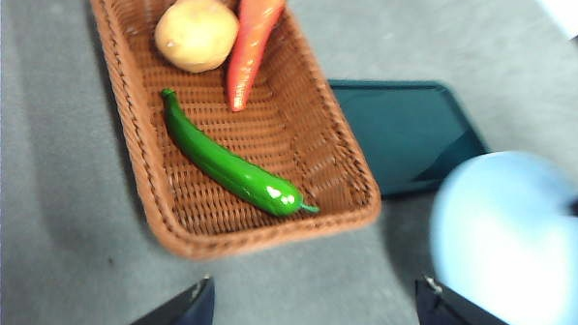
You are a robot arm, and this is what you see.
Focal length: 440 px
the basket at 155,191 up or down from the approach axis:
down
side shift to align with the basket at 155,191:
11.2 centimeters left
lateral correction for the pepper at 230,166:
left
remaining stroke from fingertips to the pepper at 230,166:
23.6 centimeters
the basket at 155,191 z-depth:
30.4 centimeters
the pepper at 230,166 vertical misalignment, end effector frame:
2.8 centimeters down
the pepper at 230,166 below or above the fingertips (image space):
above
